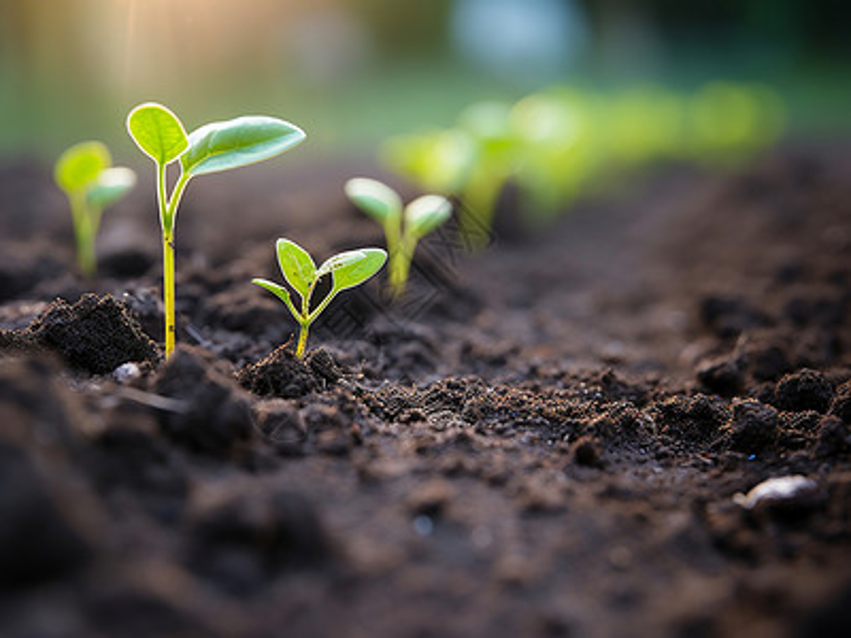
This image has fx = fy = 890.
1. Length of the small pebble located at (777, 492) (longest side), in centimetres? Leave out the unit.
1.6
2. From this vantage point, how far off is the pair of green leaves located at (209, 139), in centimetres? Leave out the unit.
18.4
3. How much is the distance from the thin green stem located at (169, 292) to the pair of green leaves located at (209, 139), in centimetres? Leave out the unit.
3.4
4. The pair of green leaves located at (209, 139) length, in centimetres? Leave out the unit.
3.5
